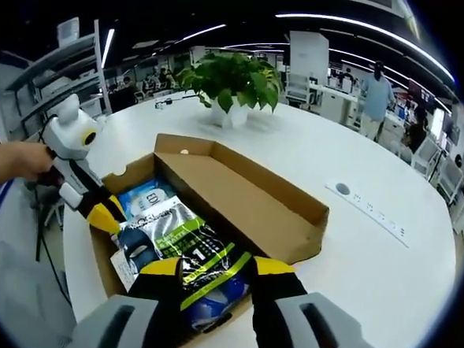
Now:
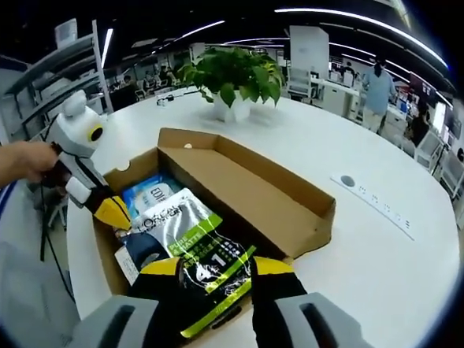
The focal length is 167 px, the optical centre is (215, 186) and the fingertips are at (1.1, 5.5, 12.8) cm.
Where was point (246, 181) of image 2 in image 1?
[240, 188]
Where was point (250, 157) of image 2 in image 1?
[245, 164]
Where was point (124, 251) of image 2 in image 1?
[120, 255]
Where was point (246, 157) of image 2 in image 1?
[242, 164]
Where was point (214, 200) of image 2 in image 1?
[208, 208]
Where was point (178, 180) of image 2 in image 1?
[174, 187]
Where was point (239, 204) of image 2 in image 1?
[232, 212]
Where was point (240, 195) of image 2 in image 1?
[233, 203]
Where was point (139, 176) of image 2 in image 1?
[135, 181]
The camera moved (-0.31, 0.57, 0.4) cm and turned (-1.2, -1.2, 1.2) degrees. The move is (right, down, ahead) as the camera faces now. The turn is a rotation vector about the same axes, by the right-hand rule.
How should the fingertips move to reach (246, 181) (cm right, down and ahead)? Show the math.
Match in image 1: (240, 188)
Lens distortion: small
Corrected for the turn = (240, 188) rotated by (1.2, 1.2, -1.2) degrees = (244, 184)
Parallax in y = 184 - 181 = 3 px, too small to triangulate
Estimated depth ≈ 27.6 cm
Right of the camera = (x - centre x) · depth / focal length = (246 - 215) · 27.6 / 167 = 5.1 cm
Down from the camera = (y - centre y) · depth / focal length = (181 - 186) · 27.6 / 167 = -0.8 cm
From the fingertips = (right, down, depth) - fingertips = (5.1, -0.8, 27.6) - (1.1, 5.5, 12.8) = (4.0, -6.3, 14.8) cm
Would the fingertips close on that exact spot? no
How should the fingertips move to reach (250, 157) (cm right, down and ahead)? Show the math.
Match in image 1: (245, 164)
Lens distortion: small
Corrected for the turn = (245, 164) rotated by (1.2, 1.2, -1.2) degrees = (248, 160)
Parallax in y = 160 - 157 = 3 px, too small to triangulate
Estimated depth ≈ 33.0 cm
Right of the camera ≈ 7.0 cm
Down from the camera ≈ -5.9 cm
From the fingertips = (right, down, depth) - fingertips = (7.0, -5.9, 33.0) - (1.1, 5.5, 12.8) = (5.9, -11.4, 20.2) cm
Would the fingertips close on that exact spot? no
